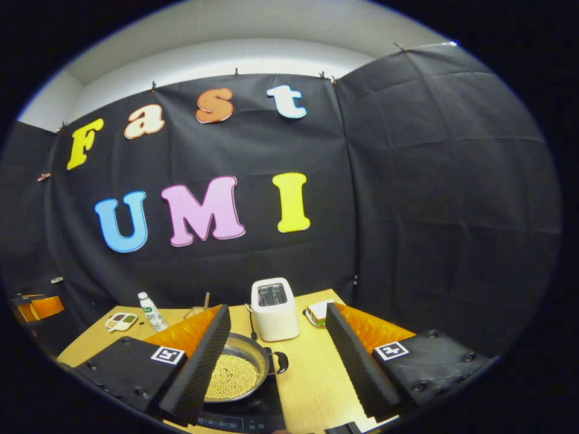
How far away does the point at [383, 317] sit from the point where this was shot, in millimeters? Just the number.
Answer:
943
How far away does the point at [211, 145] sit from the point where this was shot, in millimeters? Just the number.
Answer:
863
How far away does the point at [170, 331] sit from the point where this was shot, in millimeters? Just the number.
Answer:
82
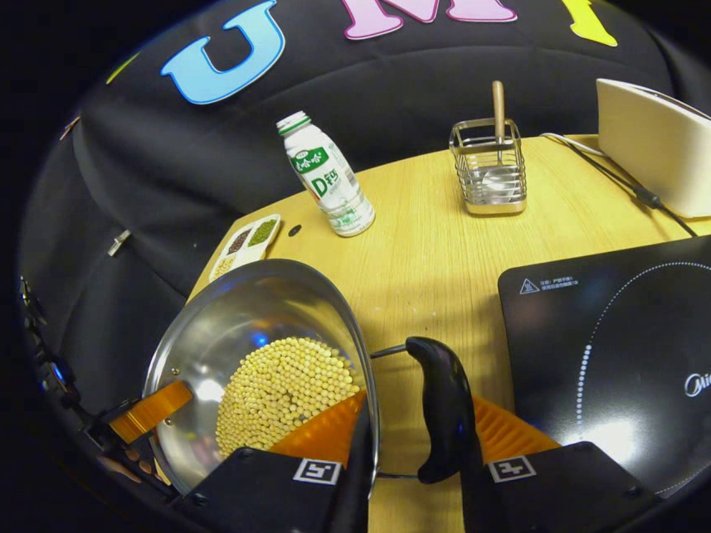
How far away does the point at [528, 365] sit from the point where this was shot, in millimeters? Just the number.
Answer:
121
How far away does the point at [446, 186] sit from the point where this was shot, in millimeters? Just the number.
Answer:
359
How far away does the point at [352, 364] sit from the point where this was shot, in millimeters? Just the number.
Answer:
201
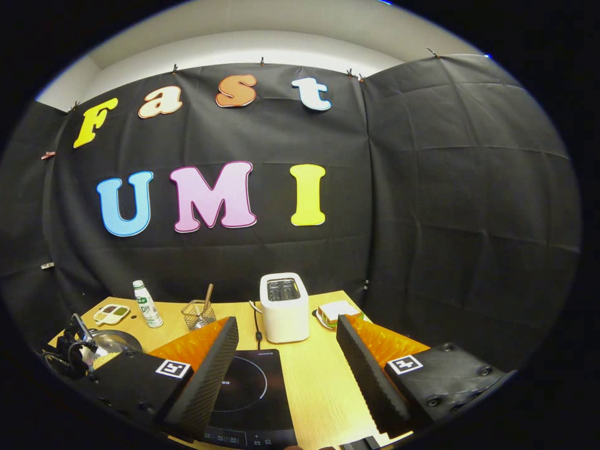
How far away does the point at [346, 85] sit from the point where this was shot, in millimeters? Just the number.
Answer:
1002
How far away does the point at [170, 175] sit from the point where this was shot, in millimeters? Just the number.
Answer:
747
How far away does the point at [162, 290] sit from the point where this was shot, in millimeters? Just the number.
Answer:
760
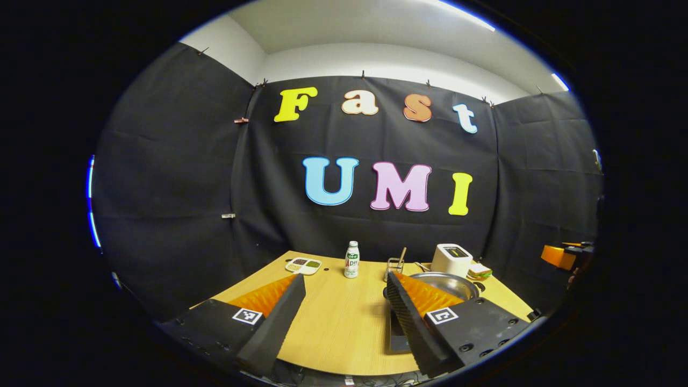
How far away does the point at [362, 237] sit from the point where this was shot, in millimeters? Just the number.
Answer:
975
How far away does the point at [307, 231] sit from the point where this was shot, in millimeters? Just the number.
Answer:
994
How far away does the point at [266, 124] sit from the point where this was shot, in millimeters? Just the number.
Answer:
980
